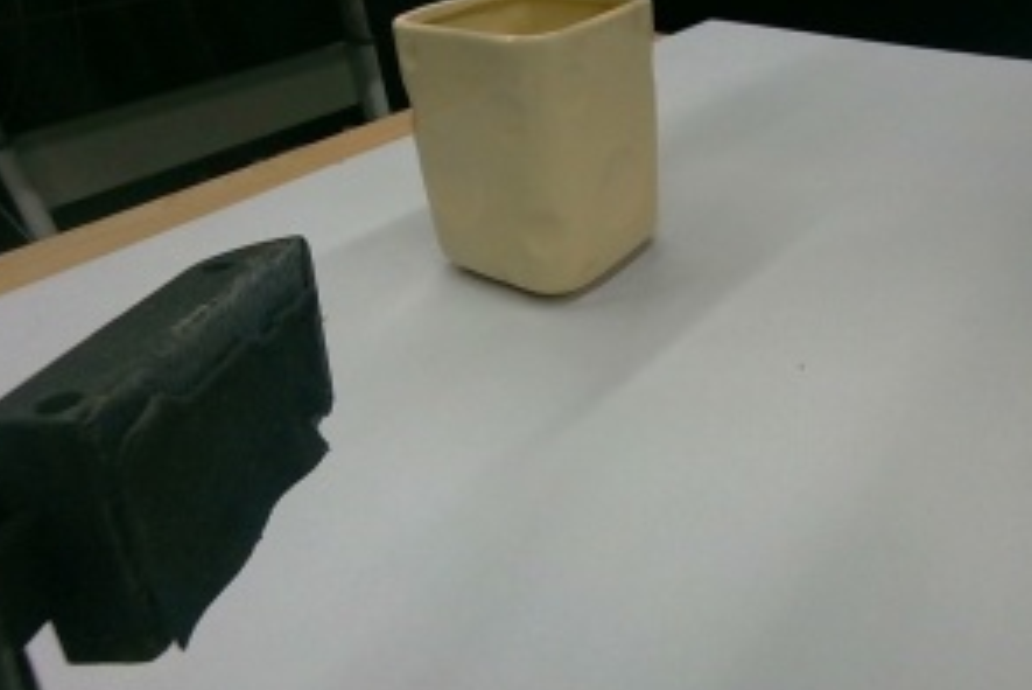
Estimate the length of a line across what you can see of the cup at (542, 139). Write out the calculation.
Physical size ≈ 9.6 cm
Endpoints: (419, 144), (656, 135)
Apparent size = sqrt((656 - 419)^2 + (144 - 135)^2) = 237 px
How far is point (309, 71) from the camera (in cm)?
174.5
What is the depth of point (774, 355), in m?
0.279
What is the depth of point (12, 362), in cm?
29.7
